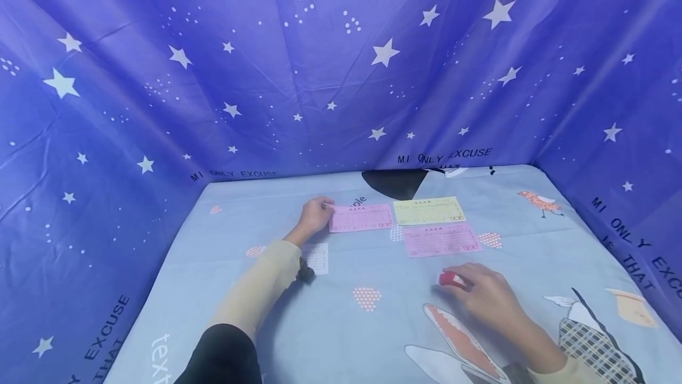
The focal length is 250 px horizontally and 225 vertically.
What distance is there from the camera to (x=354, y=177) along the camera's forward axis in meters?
0.74

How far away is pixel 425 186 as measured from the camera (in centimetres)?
69.0

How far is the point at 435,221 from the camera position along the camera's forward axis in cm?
61.5

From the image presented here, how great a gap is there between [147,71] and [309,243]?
20.51 inches

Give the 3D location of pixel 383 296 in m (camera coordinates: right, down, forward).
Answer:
(0.095, 0.238, 0.510)

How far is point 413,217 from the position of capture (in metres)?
0.63

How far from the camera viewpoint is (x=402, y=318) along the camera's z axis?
480 millimetres

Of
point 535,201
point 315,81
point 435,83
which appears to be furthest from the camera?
point 535,201

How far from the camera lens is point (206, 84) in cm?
52.2

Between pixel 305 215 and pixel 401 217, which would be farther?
pixel 401 217

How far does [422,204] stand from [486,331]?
0.32 metres

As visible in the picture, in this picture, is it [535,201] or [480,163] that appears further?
[480,163]

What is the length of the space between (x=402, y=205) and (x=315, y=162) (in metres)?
0.27

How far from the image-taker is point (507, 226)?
22.96 inches

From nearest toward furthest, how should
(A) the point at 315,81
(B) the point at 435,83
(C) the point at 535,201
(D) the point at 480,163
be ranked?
(A) the point at 315,81
(B) the point at 435,83
(C) the point at 535,201
(D) the point at 480,163

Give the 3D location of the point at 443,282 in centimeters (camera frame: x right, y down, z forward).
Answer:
(19.2, 18.1, 45.0)

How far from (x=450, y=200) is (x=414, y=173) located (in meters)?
0.13

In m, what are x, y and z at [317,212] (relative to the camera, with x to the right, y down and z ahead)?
(-0.046, 0.052, 0.572)

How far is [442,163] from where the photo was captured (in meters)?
0.71

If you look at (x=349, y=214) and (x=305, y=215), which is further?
(x=349, y=214)

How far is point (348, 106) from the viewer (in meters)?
0.53

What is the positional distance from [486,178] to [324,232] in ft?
1.56

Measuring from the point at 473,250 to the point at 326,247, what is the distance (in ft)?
1.10
